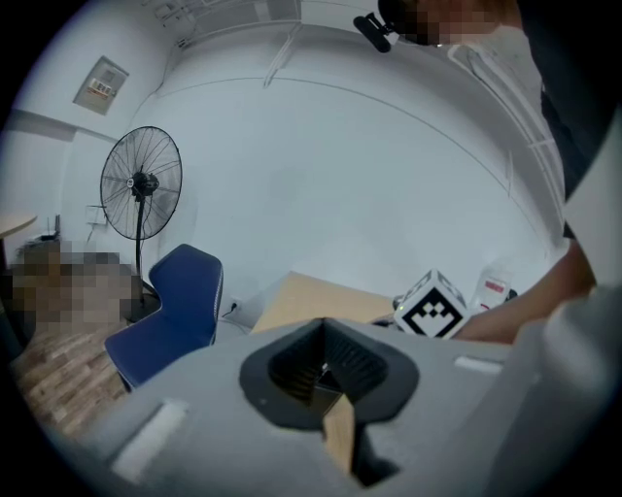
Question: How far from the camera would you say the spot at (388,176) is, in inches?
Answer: about 33.1 in

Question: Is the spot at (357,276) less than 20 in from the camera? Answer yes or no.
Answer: no

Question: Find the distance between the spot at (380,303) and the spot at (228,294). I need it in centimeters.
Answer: about 102.4 cm

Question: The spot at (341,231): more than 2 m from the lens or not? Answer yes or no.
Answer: no

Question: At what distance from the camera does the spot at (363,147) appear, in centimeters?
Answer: about 82.0 cm

